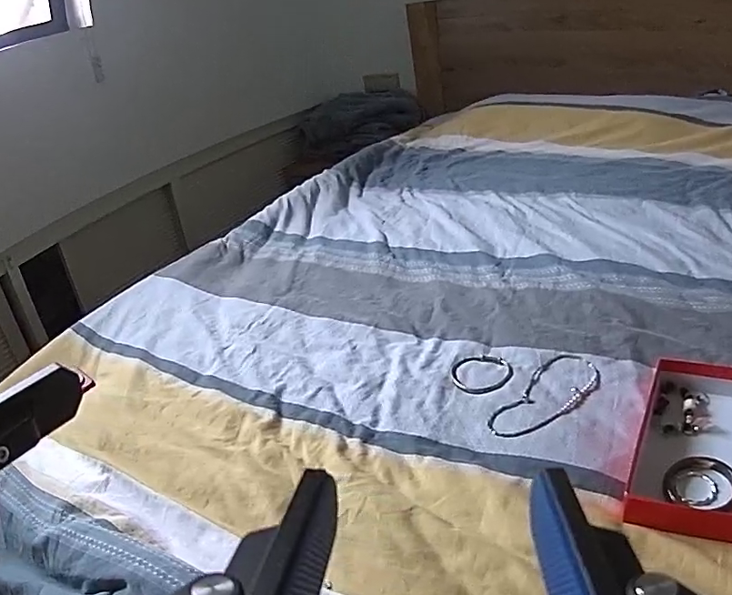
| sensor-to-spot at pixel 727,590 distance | 32 cm |
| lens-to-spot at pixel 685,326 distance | 64 cm |
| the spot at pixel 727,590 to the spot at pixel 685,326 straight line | 40 cm |
